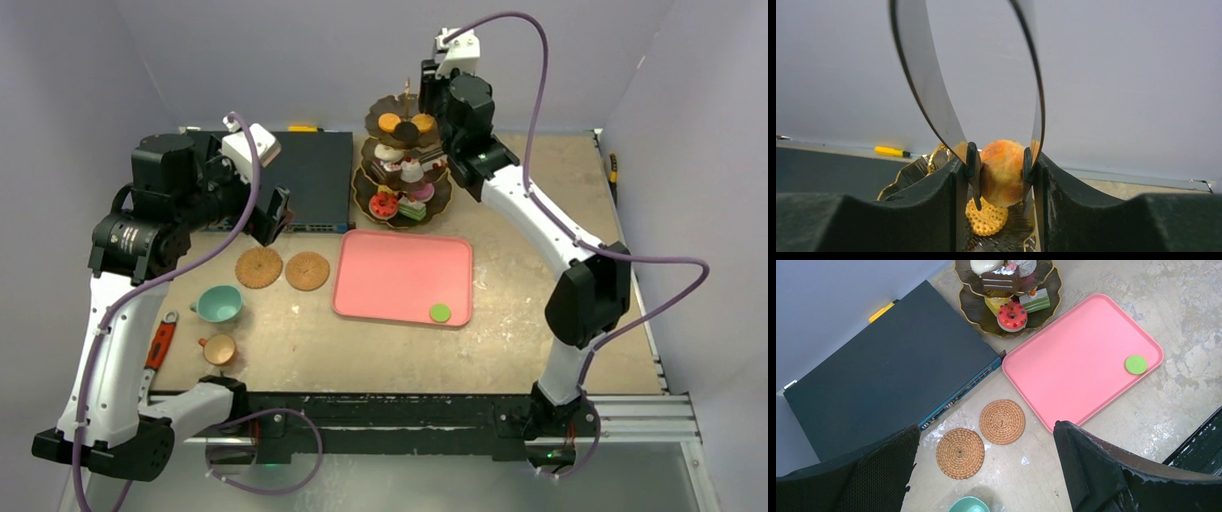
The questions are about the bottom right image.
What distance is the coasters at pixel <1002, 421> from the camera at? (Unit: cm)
49.4 cm.
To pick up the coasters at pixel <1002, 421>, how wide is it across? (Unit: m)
0.099 m.
